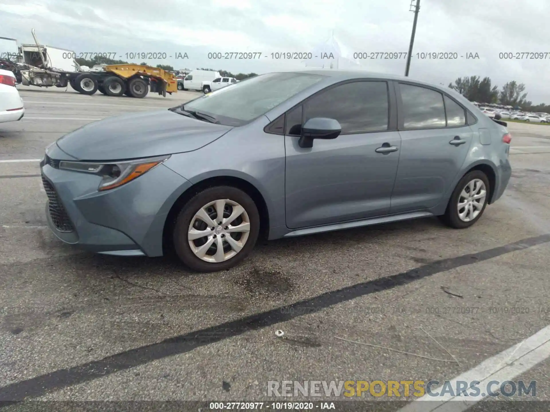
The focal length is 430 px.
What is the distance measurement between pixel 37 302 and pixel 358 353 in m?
2.03

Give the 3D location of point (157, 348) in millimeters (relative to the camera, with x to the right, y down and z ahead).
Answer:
(-662, 802, 2420)

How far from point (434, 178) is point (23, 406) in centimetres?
378

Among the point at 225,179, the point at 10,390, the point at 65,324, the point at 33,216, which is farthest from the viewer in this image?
the point at 33,216

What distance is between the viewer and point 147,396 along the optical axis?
2.08 m

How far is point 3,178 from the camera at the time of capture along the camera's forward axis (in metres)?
5.30

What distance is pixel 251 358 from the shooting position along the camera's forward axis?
2.40m

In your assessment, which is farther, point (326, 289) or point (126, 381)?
point (326, 289)

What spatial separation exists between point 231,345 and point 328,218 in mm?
1579

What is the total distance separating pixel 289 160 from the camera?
3357mm

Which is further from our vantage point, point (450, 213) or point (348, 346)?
point (450, 213)

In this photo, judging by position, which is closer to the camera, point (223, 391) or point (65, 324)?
point (223, 391)

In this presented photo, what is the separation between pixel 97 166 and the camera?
114 inches

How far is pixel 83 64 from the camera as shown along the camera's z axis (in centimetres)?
3412

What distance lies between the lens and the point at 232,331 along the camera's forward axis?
2625mm

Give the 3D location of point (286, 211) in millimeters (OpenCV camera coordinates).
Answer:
(89, 45, 3465)

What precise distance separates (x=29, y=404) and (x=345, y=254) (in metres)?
2.62

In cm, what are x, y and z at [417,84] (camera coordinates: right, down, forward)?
(143, -122, 431)

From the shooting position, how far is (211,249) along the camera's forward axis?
3.27m

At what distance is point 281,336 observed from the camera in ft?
8.57

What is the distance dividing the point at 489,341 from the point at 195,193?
2.18 m

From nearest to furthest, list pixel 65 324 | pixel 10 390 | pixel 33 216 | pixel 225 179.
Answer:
1. pixel 10 390
2. pixel 65 324
3. pixel 225 179
4. pixel 33 216

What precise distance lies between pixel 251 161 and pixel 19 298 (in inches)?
70.5
